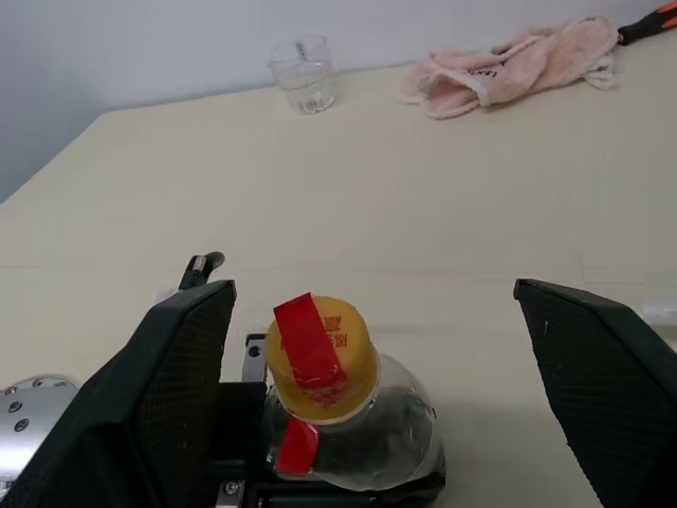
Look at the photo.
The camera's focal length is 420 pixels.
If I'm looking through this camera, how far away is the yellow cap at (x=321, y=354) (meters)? 0.101 m
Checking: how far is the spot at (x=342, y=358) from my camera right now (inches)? 4.0 in
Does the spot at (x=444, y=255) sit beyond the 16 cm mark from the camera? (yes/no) yes
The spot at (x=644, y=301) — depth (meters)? 0.260 m
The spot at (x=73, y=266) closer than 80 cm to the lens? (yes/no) yes
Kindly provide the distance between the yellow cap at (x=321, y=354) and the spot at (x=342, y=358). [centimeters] 0.5 cm
